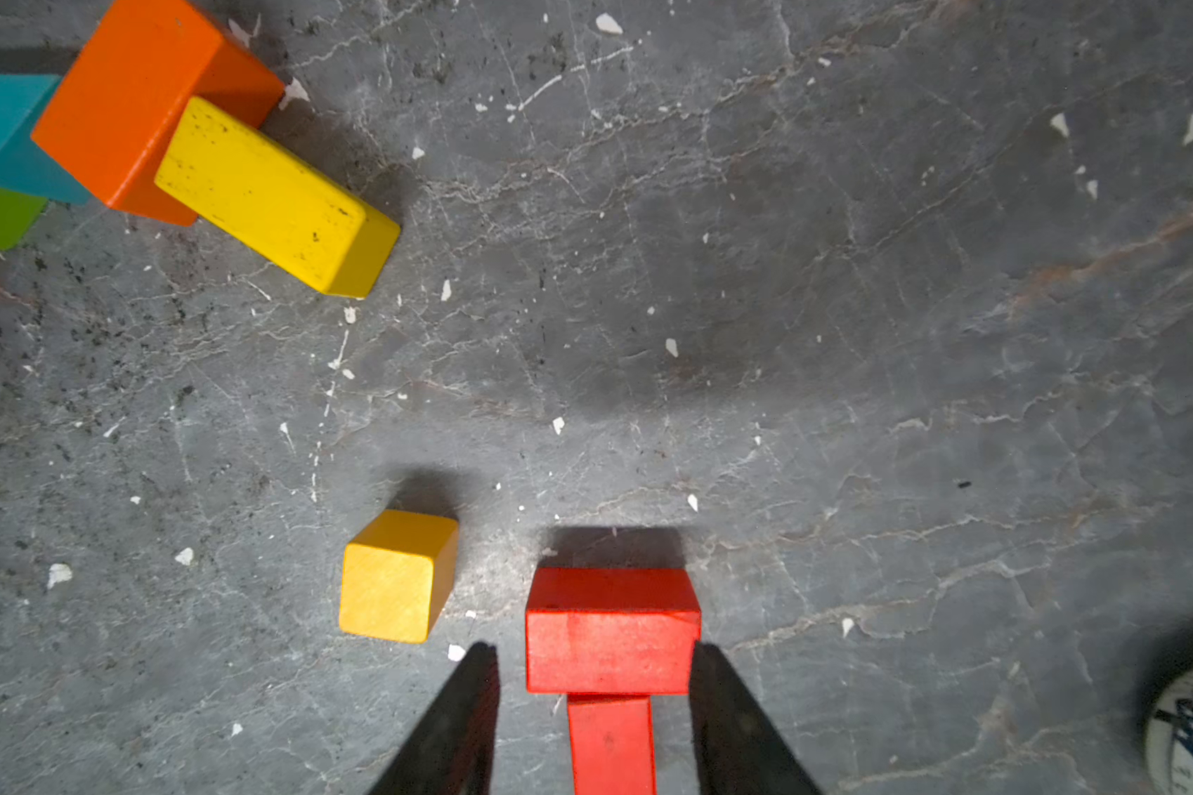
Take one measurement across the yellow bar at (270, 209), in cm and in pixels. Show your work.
Actual span ≈ 2.9 cm
Endpoints: (247, 245), (302, 160)
Apparent span = sqrt((302 - 247)^2 + (245 - 160)^2) = 101 px
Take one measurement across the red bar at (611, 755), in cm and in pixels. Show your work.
Actual span ≈ 2.9 cm
Endpoints: (572, 757), (654, 753)
Apparent span = sqrt((654 - 572)^2 + (757 - 753)^2) = 82 px
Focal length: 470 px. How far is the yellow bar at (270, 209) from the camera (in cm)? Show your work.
Depth = focal length * actual span / apparent span = 470 * 2.9 / 101 = 13.5 cm
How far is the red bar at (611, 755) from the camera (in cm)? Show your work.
Depth = focal length * actual span / apparent span = 470 * 2.9 / 82 = 16.6 cm
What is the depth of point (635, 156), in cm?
16.7
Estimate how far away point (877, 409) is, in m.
0.179
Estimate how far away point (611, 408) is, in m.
0.179
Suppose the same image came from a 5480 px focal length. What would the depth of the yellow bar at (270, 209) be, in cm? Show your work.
Depth = focal length * actual span / apparent span = 5480 * 2.9 / 101 = 157.3 cm
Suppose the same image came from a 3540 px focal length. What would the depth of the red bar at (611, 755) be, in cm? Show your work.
Depth = focal length * actual span / apparent span = 3540 * 2.9 / 82 = 125.2 cm
